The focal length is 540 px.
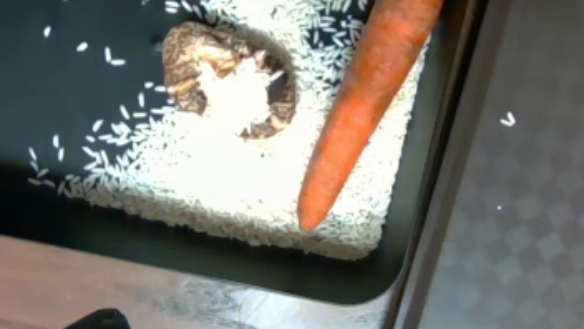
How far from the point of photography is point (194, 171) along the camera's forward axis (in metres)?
0.273

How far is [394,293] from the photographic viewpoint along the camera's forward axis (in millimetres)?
273

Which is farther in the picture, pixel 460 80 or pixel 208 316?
pixel 208 316

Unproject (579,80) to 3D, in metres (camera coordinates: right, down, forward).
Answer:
(0.143, -0.042, 0.247)

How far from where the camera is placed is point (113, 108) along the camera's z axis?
27.5 cm

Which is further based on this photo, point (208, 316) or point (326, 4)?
point (208, 316)

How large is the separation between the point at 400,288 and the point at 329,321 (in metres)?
0.041

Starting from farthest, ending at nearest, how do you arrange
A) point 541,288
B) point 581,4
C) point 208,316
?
point 208,316 > point 541,288 > point 581,4

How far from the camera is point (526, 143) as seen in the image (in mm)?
254

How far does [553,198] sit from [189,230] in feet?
0.596

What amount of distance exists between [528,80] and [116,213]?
211 mm

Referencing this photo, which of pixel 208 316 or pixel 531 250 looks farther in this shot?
pixel 208 316

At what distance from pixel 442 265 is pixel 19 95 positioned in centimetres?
22.0

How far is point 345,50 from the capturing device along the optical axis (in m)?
0.258

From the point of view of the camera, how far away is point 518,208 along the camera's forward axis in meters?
0.259

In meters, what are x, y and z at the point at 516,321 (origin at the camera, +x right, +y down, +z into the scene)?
(0.116, 0.082, 0.267)

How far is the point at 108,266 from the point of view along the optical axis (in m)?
0.291

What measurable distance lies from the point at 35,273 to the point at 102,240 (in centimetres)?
5.3

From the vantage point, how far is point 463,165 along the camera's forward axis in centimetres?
25.9

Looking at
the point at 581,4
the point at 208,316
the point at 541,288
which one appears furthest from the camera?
the point at 208,316

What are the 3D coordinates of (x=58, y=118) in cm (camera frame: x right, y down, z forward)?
(-10.9, -2.2, 27.9)

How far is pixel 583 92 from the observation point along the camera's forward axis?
248mm
